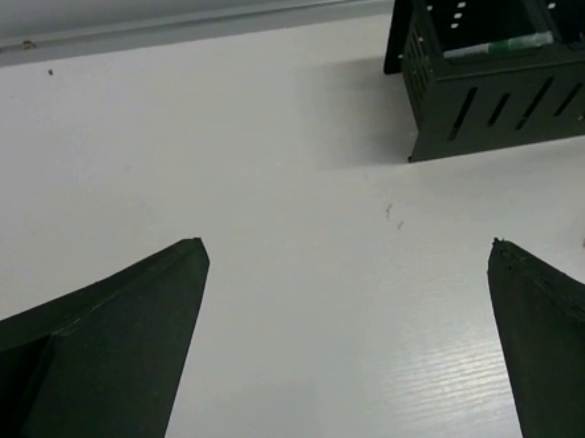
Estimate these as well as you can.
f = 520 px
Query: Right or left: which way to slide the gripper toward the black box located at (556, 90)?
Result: right
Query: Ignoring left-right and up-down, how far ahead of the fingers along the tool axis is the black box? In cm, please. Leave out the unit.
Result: 23.9
